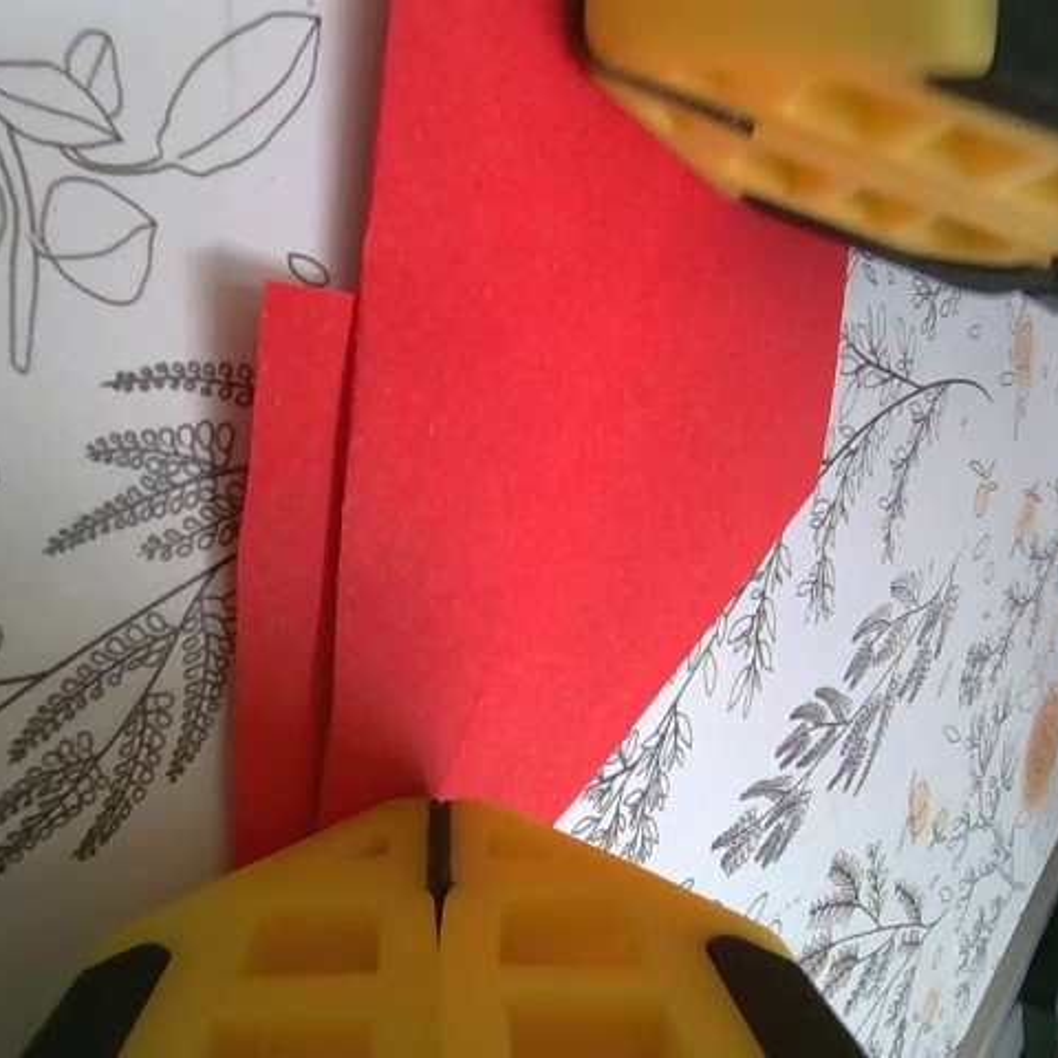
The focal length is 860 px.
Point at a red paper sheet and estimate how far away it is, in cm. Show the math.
Pixel: (596, 347)
Edges: (562, 807), (614, 106)
Span in the image = sqrt((614 - 562)**2 + (807 - 106)**2) = 703 px
Actual span ~ 8.6 cm
Distance = focal length * actual span / span in the image = 860 * 8.6 / 703 = 10.5 cm
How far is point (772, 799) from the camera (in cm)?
15.3
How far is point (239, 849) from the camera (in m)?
0.081
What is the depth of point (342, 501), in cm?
8.2
